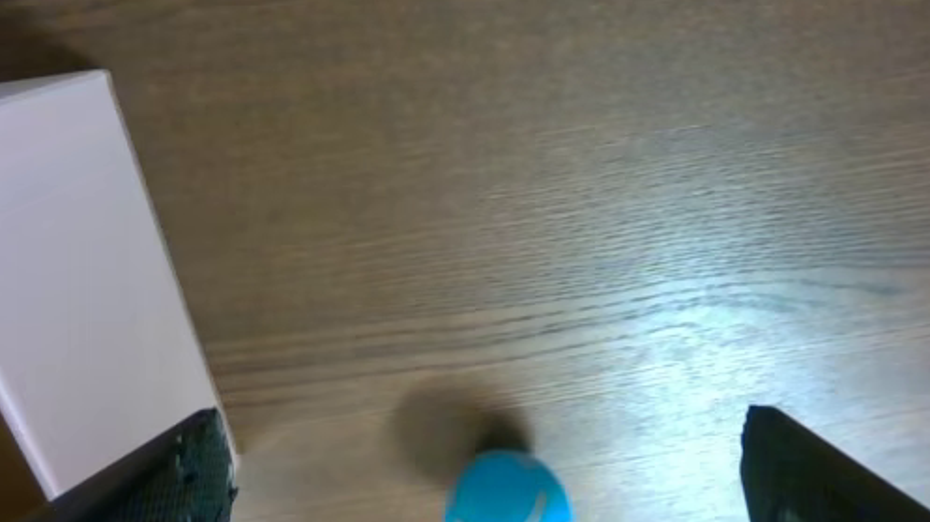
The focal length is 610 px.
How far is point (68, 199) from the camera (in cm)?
18.8
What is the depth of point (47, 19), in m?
0.213
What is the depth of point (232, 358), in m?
0.267
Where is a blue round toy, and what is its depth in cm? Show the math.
Position in the image: (509, 519)
Edge pixels: (450, 505), (569, 505)
Apparent span = 569 − 450 = 119 px
True span ≈ 5.2 cm
Distance from the camera = focal length × true span / apparent span = 610 × 5.2 / 119 = 26.7 cm
